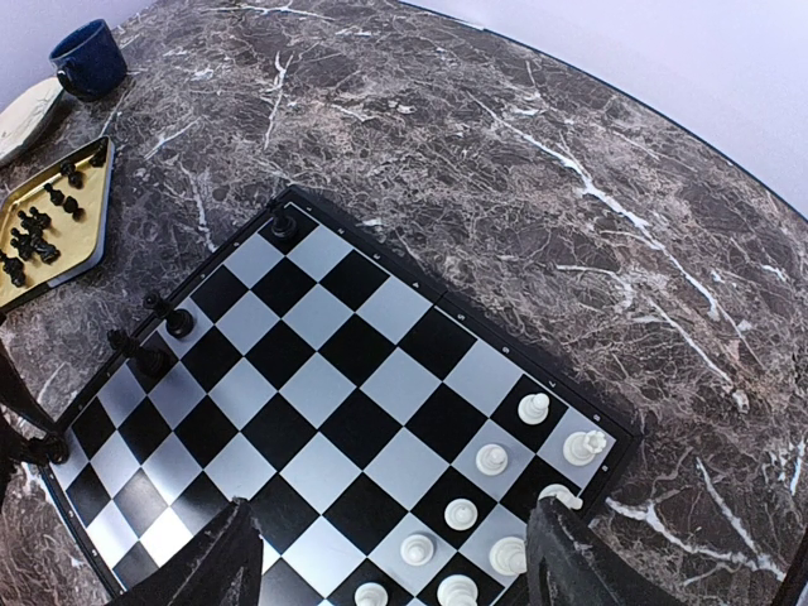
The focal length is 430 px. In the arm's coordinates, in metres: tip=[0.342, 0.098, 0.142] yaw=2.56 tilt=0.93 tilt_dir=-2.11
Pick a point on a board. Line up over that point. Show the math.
Board: at (335, 392)
Going straight down, the gripper lands at: (409, 518)
Gap right in the picture ≈ -0.039 m
Gap up in the picture ≈ 0.067 m
Picture right, in the arm's axes = (cos(yaw), sin(yaw)) = (cos(2.56), sin(2.56)) = (-0.836, 0.549)
Picture up, in the arm's axes = (-sin(yaw), cos(yaw)) = (-0.549, -0.836)
Move = gap right × picture right + gap up × picture up = -0.039 × (-0.836, 0.549) + 0.067 × (-0.549, -0.836) = (-0.004, -0.077) m
Goal = tip + move = (0.342, 0.098) + (-0.004, -0.077) = (0.338, 0.021) m
Length of the move = √((-0.004)² + (-0.077)²) = 0.077 m
Already lined up (within 0.02 m)? 0.077 ≥ 0.02, so no
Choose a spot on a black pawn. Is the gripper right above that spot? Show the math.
Black pawn: at (178, 318)
Going straight down, the gripper lands at: (409, 518)
Gap right in the picture ≈ -0.142 m
Gap up in the picture ≈ 0.111 m
Picture right, in the arm's axes = (cos(yaw), sin(yaw)) = (cos(2.56), sin(2.56)) = (-0.836, 0.549)
Picture up, in the arm's axes = (-sin(yaw), cos(yaw)) = (-0.549, -0.836)
Move = gap right × picture right + gap up × picture up = -0.142 × (-0.836, 0.549) + 0.111 × (-0.549, -0.836) = (0.058, -0.171) m
Goal = tip + move = (0.342, 0.098) + (0.058, -0.171) = (0.400, -0.073) m
Length of the move = √(0.058² + (-0.171)²) = 0.181 m
Lined up (within 0.02 m)? 0.181 ≥ 0.02, so no
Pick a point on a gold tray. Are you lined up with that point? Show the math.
Gold tray: at (77, 239)
Going straight down, the gripper lands at: (409, 518)
Gap right in the picture ≈ -0.301 m
Gap up in the picture ≈ 0.209 m
Picture right, in the arm's axes = (cos(yaw), sin(yaw)) = (cos(2.56), sin(2.56)) = (-0.836, 0.549)
Picture up, in the arm's axes = (-sin(yaw), cos(yaw)) = (-0.549, -0.836)
Move = gap right × picture right + gap up × picture up = -0.301 × (-0.836, 0.549) + 0.209 × (-0.549, -0.836) = (0.137, -0.340) m
Goal = tip + move = (0.342, 0.098) + (0.137, -0.340) = (0.479, -0.242) m
Length of the move = √(0.137² + (-0.340)²) = 0.367 m
Lined up (within 0.02 m)? 0.367 ≥ 0.02, so no
